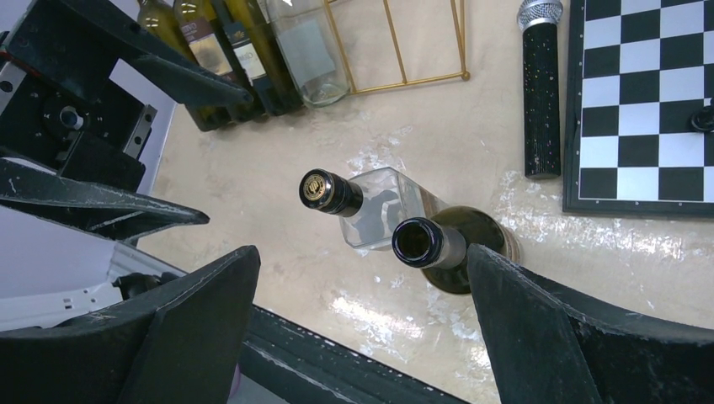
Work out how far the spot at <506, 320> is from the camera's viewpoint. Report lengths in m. Roughly 0.108 metres
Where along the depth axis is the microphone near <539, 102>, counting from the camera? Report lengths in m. Roughly 0.428 metres
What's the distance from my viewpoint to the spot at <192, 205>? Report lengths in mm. Roughly 738 millimetres
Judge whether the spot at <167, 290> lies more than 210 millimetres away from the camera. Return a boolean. False
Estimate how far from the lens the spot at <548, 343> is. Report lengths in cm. Roughly 8.3 centimetres
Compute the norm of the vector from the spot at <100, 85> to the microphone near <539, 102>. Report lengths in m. Roughly 0.427 metres
